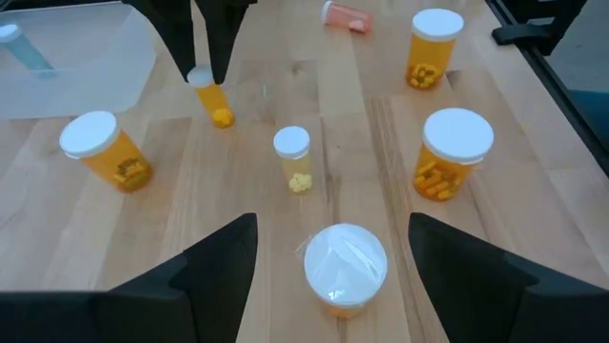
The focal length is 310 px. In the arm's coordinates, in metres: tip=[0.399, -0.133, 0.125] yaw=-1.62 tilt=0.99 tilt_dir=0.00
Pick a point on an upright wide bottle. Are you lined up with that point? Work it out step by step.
Upright wide bottle: pixel (344, 267)
Going straight down, the gripper lands at: (334, 284)
Error right in the image ≈ 0.006 m
Error up in the image ≈ 0.008 m
Image right, in the arm's axes = (cos(yaw), sin(yaw)) = (cos(-1.62), sin(-1.62)) = (-0.049, -0.999)
Image up, in the arm's axes = (-sin(yaw), cos(yaw)) = (0.999, -0.049)
Move = error right × image right + error up × image up = 0.006 × (-0.049, -0.999) + 0.008 × (0.999, -0.049) = (0.008, -0.006) m
Target = tip + move = (0.399, -0.133) + (0.008, -0.006) = (0.407, -0.139) m
Distance to move = √(0.008² + (-0.006)²) = 0.010 m
Lined up (within 0.02 m)? 0.010 < 0.02, so yes
